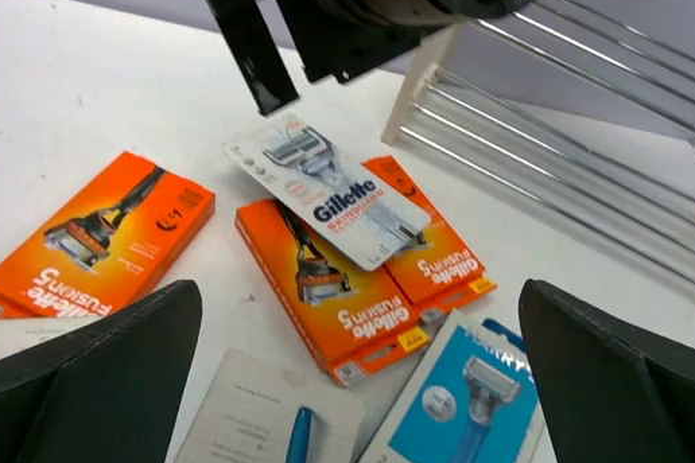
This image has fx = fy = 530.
### From the camera's view, which side of the blue pack located at (465, 412) faces away from the grey pack located at (263, 462), left or right, so a sideways reach there won't hit the grey pack located at (263, 462)?
right

### If only the left half of the picture were blacked out, would the blue pack located at (465, 412) be mostly blacked out too?
no

